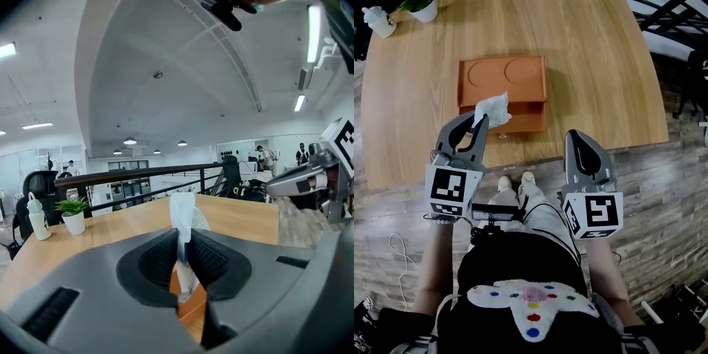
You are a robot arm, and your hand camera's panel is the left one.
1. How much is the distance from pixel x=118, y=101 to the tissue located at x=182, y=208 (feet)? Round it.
approx 14 ft
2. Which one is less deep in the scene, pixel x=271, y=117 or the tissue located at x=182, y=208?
The nearer one is the tissue located at x=182, y=208.
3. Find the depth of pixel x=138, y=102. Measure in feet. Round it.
Somewhere near 10 ft.
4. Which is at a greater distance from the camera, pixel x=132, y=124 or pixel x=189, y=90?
Pixel x=132, y=124.
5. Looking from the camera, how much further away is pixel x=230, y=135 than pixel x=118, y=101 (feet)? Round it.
Depth difference is 7 ft.
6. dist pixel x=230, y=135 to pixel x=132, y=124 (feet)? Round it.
The distance is about 17 ft.
